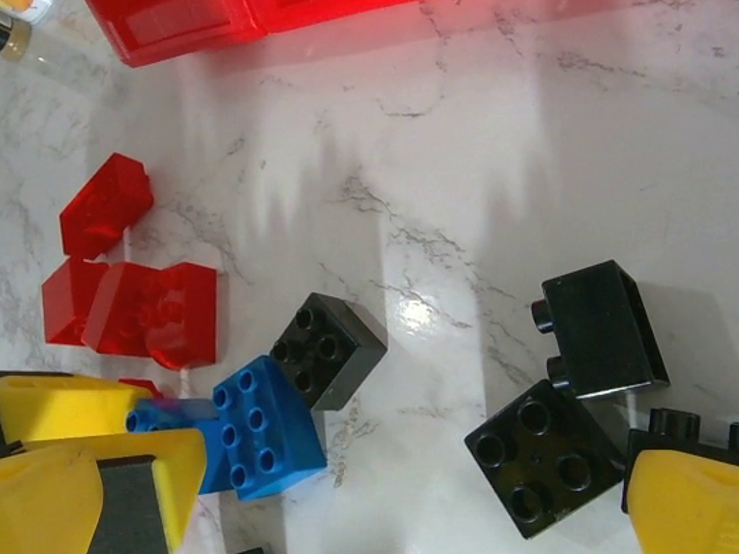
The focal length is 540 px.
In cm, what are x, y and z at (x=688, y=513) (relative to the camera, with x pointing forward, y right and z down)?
(7.9, 4.6, 3.4)

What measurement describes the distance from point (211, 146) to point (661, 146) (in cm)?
22.1

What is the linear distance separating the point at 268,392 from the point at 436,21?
16.5 cm

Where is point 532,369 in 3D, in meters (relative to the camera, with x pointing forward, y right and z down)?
(0.173, 0.052, 0.029)

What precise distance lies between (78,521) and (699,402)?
0.149m

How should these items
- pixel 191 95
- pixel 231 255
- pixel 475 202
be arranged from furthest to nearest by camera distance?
pixel 191 95 → pixel 231 255 → pixel 475 202

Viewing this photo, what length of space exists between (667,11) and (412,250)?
0.114m

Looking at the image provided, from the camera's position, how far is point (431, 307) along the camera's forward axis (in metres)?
0.198

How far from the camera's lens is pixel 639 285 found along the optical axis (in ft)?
0.523

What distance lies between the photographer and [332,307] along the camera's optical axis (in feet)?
0.666

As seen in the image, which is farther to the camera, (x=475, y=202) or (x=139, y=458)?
(x=475, y=202)

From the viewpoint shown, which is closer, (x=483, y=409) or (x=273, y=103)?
(x=483, y=409)

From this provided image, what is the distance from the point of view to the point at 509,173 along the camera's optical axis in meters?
0.190

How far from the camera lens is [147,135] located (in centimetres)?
33.6

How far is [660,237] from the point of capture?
6.24 inches

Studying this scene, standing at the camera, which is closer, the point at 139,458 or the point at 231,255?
the point at 139,458

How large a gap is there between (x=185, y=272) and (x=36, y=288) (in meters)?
0.199

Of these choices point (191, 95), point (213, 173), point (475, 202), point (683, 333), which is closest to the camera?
point (683, 333)

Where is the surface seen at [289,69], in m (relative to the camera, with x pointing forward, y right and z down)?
(0.268, -0.040, -0.104)

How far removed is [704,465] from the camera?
0.083m

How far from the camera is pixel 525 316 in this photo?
177 mm

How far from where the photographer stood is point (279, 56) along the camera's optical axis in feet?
0.902

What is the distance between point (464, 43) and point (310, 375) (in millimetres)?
141
